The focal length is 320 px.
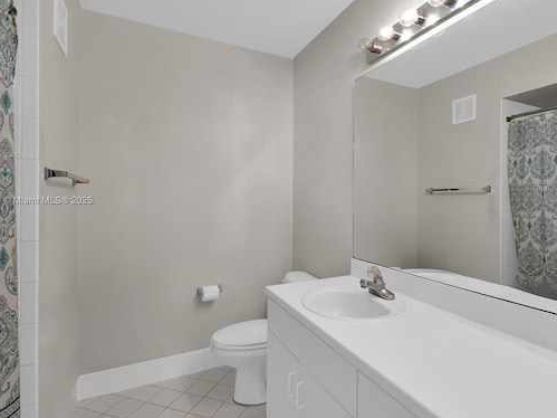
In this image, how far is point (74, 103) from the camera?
6.37 feet

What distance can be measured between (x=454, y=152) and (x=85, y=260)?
215 centimetres

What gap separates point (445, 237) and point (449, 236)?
0.02m

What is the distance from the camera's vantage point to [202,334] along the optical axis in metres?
2.40

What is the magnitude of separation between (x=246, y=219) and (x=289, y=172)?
0.51m

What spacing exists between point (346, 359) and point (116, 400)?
1805mm

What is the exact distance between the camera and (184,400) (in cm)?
205

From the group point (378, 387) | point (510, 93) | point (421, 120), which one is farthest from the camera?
point (421, 120)

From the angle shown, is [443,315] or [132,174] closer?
[443,315]

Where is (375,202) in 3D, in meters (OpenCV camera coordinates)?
(0.52, -0.03, 1.65)

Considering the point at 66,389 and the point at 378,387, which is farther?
the point at 66,389

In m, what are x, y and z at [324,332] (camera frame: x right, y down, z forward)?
(0.15, 0.40, 1.04)

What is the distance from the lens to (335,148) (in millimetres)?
2014

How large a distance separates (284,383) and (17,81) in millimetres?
1549

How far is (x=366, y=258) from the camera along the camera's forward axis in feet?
5.69

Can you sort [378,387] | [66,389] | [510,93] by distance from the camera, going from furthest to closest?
[66,389]
[510,93]
[378,387]

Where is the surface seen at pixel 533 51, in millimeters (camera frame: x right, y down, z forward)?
(800, -493, 927)

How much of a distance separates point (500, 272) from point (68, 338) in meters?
2.11

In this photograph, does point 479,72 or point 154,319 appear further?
point 154,319

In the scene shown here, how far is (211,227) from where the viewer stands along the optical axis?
2.38 metres

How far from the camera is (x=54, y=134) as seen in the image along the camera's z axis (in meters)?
1.52

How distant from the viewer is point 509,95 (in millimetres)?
1007

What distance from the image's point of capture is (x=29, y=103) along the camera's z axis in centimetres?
128
